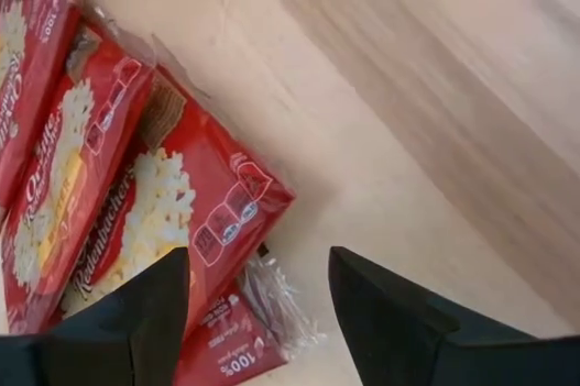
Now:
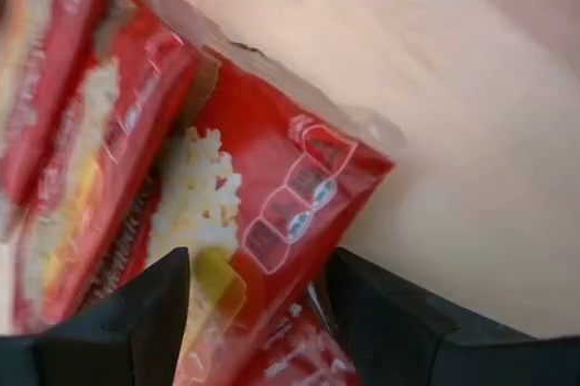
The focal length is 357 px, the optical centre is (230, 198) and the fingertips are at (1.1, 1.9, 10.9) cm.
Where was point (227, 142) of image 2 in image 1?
[186, 164]
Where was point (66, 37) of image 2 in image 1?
[42, 62]
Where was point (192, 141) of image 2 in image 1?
[161, 159]
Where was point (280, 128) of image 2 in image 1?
[224, 159]
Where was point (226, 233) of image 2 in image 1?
[181, 234]
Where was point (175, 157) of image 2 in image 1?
[147, 169]
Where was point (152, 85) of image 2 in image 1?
[120, 96]
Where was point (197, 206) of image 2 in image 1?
[161, 210]
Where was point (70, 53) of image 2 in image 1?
[47, 75]
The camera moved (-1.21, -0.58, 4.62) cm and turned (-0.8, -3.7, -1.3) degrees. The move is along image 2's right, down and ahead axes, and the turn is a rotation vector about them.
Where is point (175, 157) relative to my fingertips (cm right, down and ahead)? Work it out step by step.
In image 1: (147, 169)
Lens distortion: small
Without the rotation = (147, 169) rotated by (0.8, 3.7, 1.3) degrees = (172, 163)
Shift in y = 163 − 157 = 6 px, too small to triangulate
Depth by eye ≈ 12.5 cm
Right of the camera = (x − centre x) × depth / focal length = (175 − 230) × 12.5 / 357 = -1.9 cm
Down from the camera = (y − centre y) × depth / focal length = (157 − 198) × 12.5 / 357 = -1.4 cm
Offset = (right, down, depth) − fingertips = (-1.9, -1.4, 12.5) − (1.1, 1.9, 10.9) = (-3.0, -3.3, 1.6) cm
If I closed now, would that point be between the fingertips? no
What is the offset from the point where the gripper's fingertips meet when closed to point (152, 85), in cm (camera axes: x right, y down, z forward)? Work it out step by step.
In image 1: (120, 96)
Lens distortion: small
Without the rotation = (120, 96) rotated by (0.8, 3.7, 1.3) degrees = (147, 90)
Shift in x = 147 − 152 = -5 px, too small to triangulate
Depth by eye ≈ 11.8 cm
Right of the camera = (x − centre x) × depth / focal length = (152 − 230) × 11.8 / 357 = -2.6 cm
Down from the camera = (y − centre y) × depth / focal length = (85 − 198) × 11.8 / 357 = -3.7 cm
Offset = (right, down, depth) − fingertips = (-2.6, -3.7, 11.8) − (1.1, 1.9, 10.9) = (-3.7, -5.6, 0.9) cm
If I closed now, would that point be between the fingertips? no
